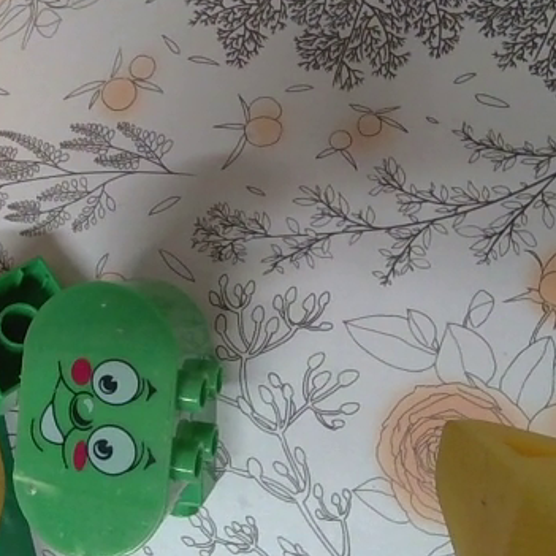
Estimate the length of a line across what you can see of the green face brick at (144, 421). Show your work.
Real span ~ 4.7 cm
Edges: (19, 414), (214, 426)
Span in pixels = sqrt((214 - 19)**2 + (426 - 414)**2) = 195 px
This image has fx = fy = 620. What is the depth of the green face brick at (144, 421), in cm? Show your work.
Depth = focal length * real span / span in pixels = 620 * 4.7 / 195 = 14.9 cm
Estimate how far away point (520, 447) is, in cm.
8.0
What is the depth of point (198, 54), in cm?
19.0
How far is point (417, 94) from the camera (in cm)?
17.4
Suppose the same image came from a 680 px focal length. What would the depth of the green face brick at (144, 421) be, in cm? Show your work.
Depth = focal length * real span / span in pixels = 680 * 4.7 / 195 = 16.4 cm
